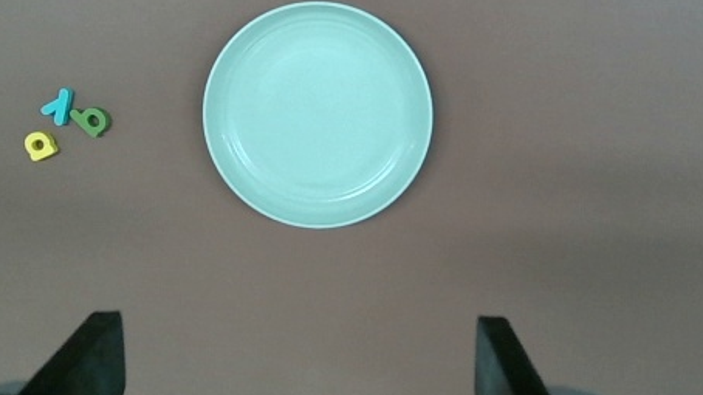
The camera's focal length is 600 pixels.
| the blue plate at [318, 107] forward offset from the jaw tips along the gripper's pointing direction | 379 millimeters |
| Cam view up-or-down from the gripper axis for the blue plate at [318, 107] | up |
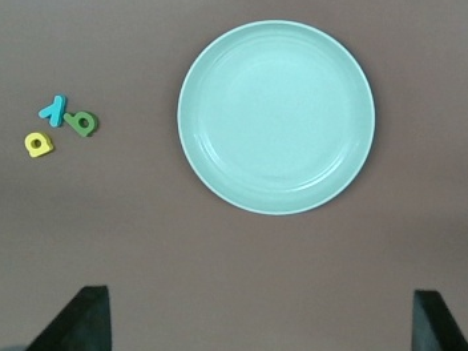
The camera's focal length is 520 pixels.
| the blue plate at [277, 118] forward offset from the jaw tips along the gripper's pointing direction | 379 millimeters |
| Cam view up-or-down from the gripper axis for the blue plate at [277, 118] | up |
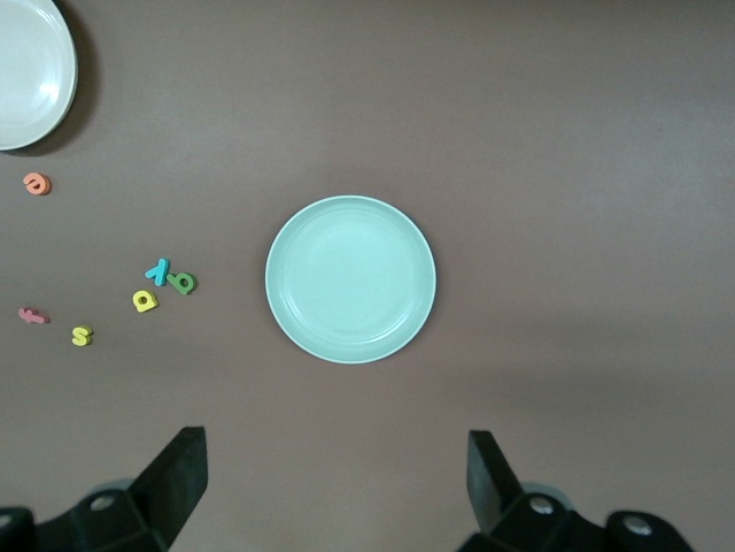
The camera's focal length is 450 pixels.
| the green plate at [350, 273] forward offset from the jaw tips along the gripper's pointing direction | 378 millimeters |
| Cam view up-or-down from the gripper axis for the green plate at [350, 273] | up |
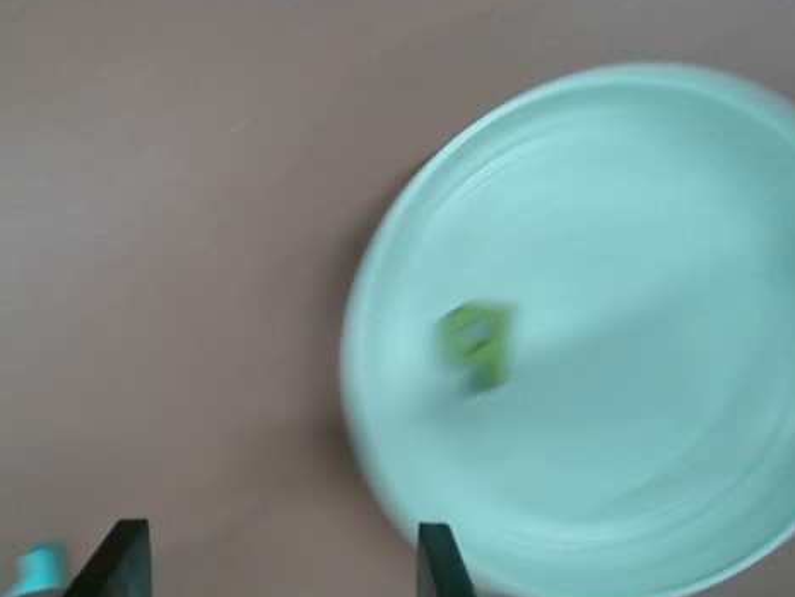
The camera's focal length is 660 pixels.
| the blue plate at [609, 334] forward offset from the jaw tips along the gripper's pointing direction | 100 millimeters |
| Cam view up-or-down from the gripper axis for the blue plate at [609, 334] | up |
